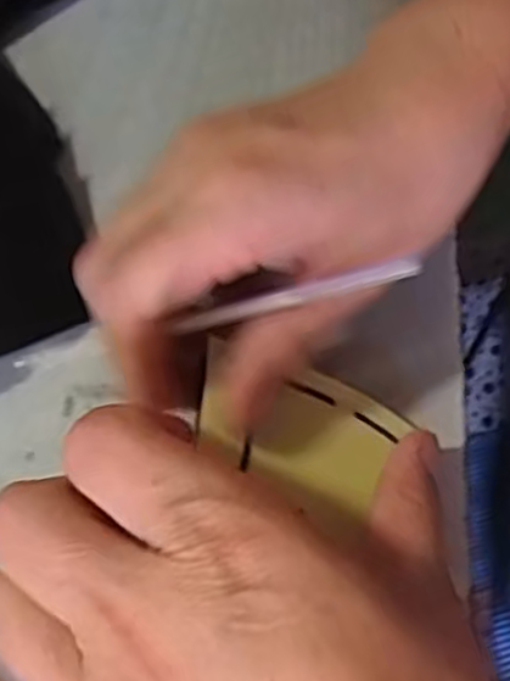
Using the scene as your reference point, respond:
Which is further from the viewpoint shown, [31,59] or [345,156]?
[31,59]

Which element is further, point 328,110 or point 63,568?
point 328,110

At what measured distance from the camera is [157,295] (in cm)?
22.4

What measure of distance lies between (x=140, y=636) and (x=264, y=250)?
0.096 m

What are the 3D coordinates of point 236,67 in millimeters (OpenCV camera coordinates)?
(-8, -116, 354)

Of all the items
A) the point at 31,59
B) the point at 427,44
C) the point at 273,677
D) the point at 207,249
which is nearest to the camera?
the point at 273,677

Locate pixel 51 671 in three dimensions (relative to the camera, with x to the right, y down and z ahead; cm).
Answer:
(-4.4, 7.1, 19.7)

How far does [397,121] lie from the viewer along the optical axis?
0.231m

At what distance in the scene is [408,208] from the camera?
9.17 inches

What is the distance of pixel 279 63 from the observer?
35.4cm

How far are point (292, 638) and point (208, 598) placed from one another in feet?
0.061

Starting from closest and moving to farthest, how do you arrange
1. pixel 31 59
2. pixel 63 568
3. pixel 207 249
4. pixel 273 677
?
pixel 273 677 → pixel 63 568 → pixel 207 249 → pixel 31 59

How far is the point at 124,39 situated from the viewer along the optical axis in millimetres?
369

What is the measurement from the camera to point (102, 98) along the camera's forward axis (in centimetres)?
35.1

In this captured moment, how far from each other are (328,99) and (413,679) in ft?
0.482

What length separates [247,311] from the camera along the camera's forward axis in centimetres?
24.1

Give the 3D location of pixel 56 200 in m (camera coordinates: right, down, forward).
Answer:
(-0.075, -0.054, 0.323)

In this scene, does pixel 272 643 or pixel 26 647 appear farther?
pixel 26 647

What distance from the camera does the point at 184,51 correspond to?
36.0 centimetres

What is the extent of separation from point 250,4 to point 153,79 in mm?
62

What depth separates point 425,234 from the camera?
0.241 metres

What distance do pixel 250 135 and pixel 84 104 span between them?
5.87 inches

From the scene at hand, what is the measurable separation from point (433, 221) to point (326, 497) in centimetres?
8.4
